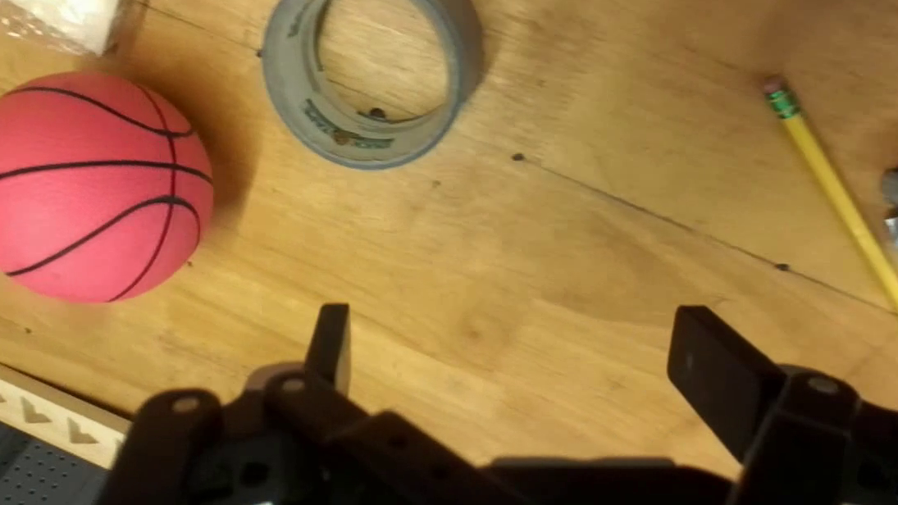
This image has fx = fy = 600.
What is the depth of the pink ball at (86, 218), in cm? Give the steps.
Real span ≈ 11.5 cm
Opposite edges: (86, 72), (86, 302)
Span in pixels = 302 - 72 = 230 px
Distance from the camera = focal length * real span / span in pixels = 600 * 11.5 / 230 = 30.0 cm
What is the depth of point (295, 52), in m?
0.28
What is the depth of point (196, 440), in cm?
9.8
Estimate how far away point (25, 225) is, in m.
0.28
